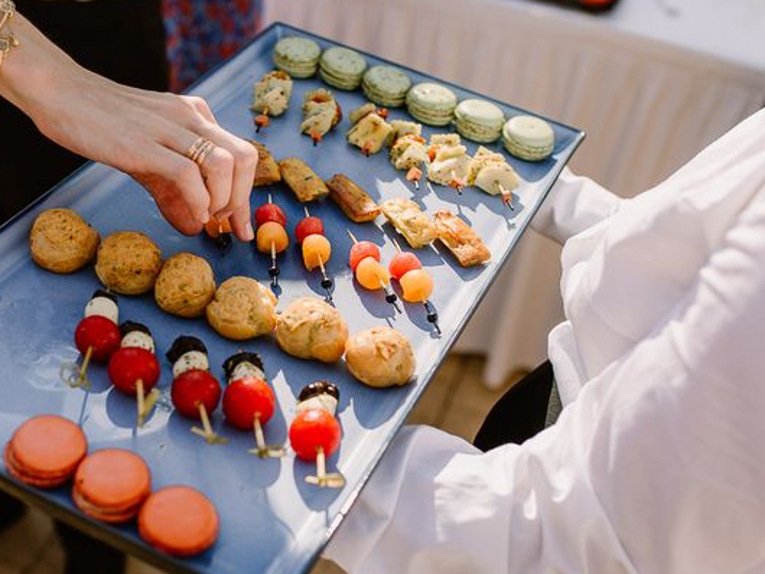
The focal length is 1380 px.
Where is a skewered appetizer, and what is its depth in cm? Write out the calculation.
Pixel: (194, 385)
Edges: (181, 336), (210, 443)
Size in the image = √((210 − 181)² + (443 − 336)²) = 111 px
Actual size ≈ 6.6 cm
Distance from the camera = focal length × actual size ÷ size in the image = 1380 × 6.6 ÷ 111 = 82.1 cm
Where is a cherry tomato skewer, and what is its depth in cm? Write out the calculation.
Pixel: (406, 271)
Edges: (391, 238), (439, 335)
Size in the image = √((439 − 391)² + (335 − 238)²) = 108 px
Actual size ≈ 7.0 cm
Distance from the camera = focal length × actual size ÷ size in the image = 1380 × 7.0 ÷ 108 = 89.4 cm
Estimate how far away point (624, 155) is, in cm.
133.1
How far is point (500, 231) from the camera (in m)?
0.966
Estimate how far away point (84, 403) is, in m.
0.823
